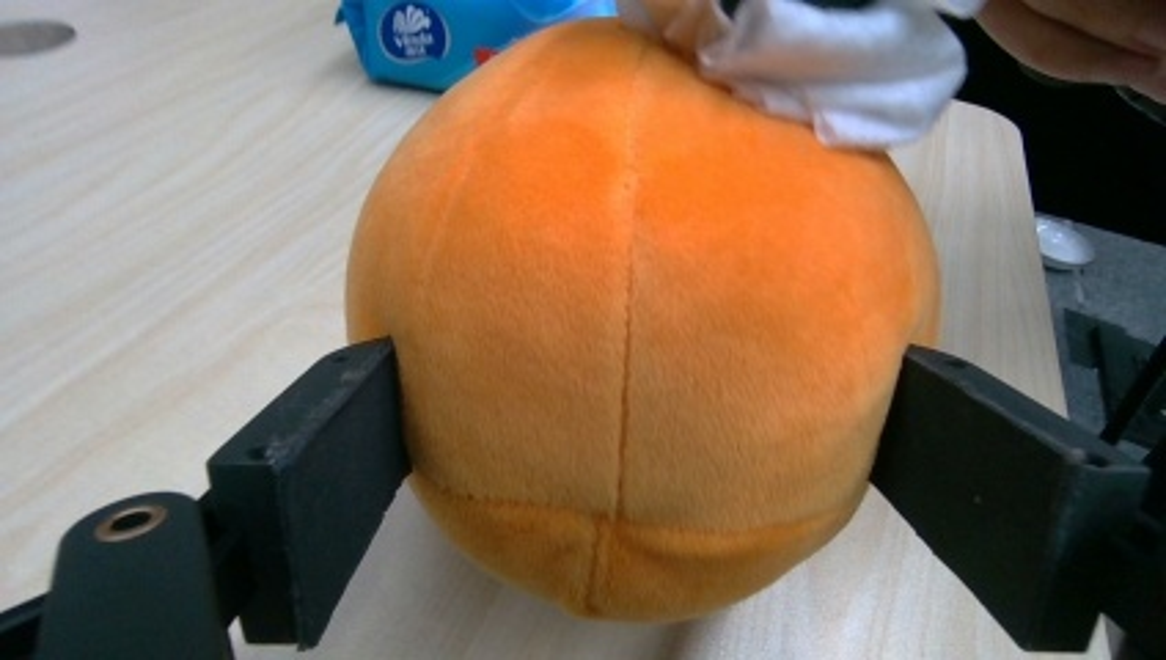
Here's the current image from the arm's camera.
**Question:** If this photo were mirrored horizontally, would the ball appear to the left or right of the wipe?
**Answer:** right

**Question:** A vertical partition drawn in the image halfway between the wipe and the ball splits the picture in two. Which part holds the ball: left or right?
**Answer:** left

**Question:** If fog creeps into the image from the top edge, which of the ball or the wipe is swallowed first?
**Answer:** the wipe

